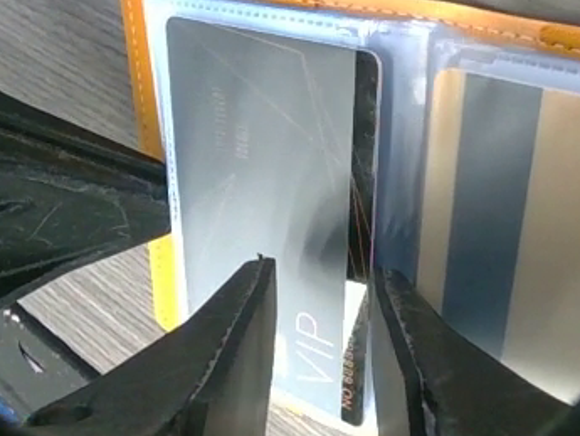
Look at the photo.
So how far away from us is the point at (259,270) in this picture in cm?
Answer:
roughly 14.3 centimeters
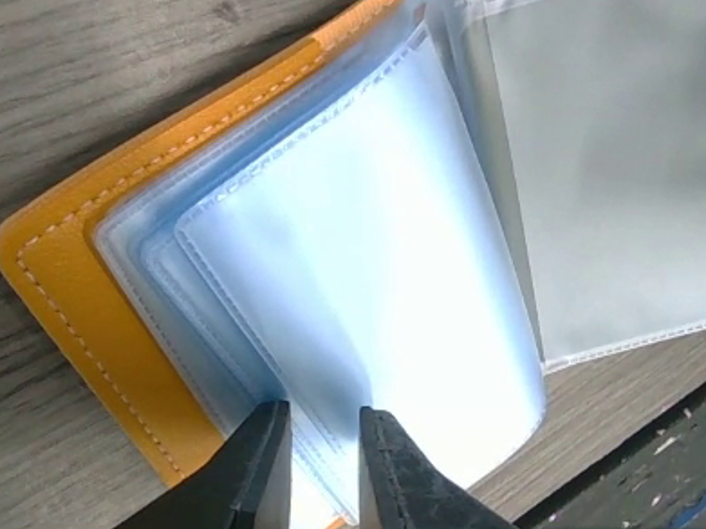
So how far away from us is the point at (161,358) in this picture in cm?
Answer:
roughly 12.8 centimeters
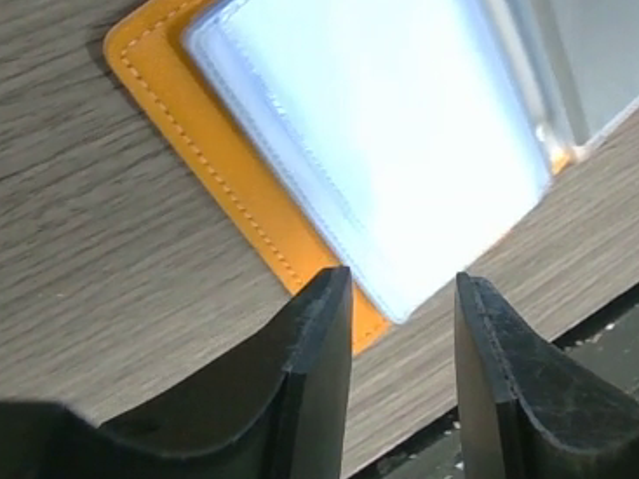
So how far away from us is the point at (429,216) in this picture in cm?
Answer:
roughly 18.6 centimeters
